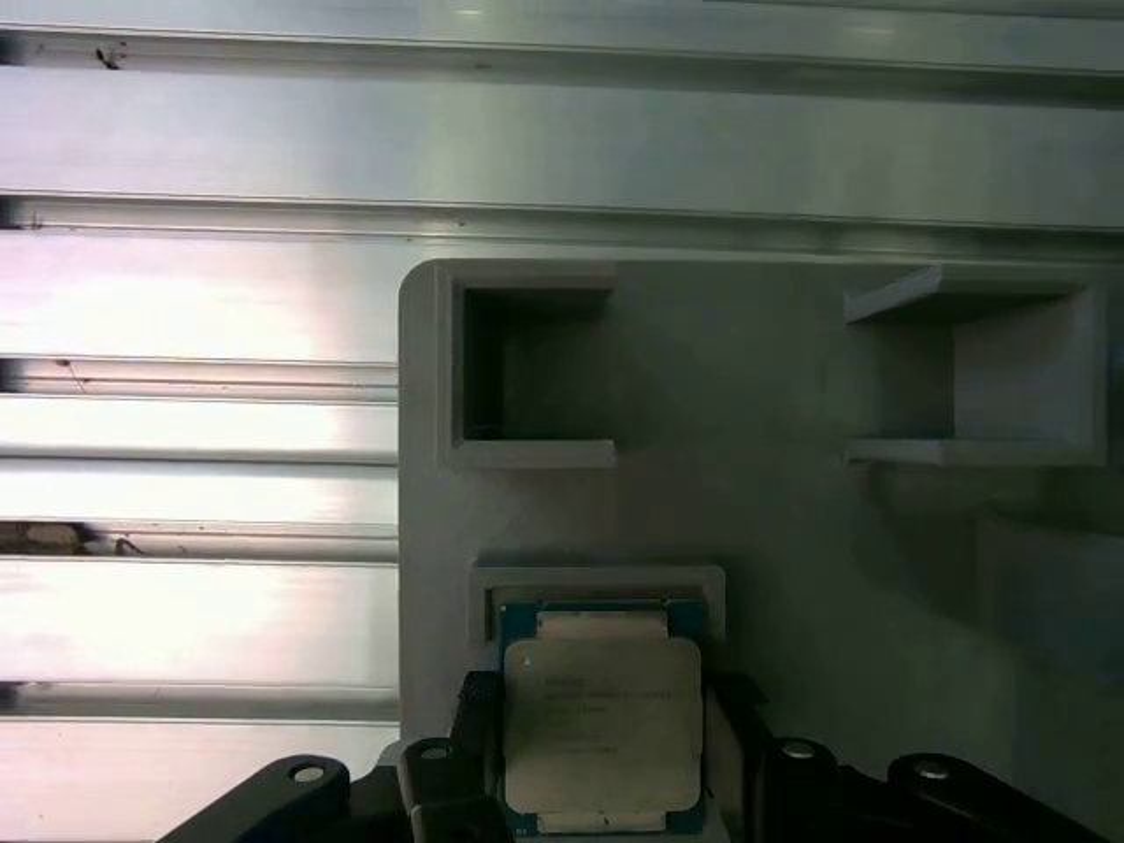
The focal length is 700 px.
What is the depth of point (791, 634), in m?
0.17
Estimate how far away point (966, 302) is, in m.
0.14
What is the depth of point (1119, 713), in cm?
17.1
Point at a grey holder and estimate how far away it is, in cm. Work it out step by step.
Pixel: (1028, 334)
Edges: (975, 271), (975, 466)
Span in pixels = 466 - 271 = 195 px
Actual span: about 3.7 cm
Depth = focal length * actual span / span in pixels = 700 * 3.7 / 195 = 13.3 cm
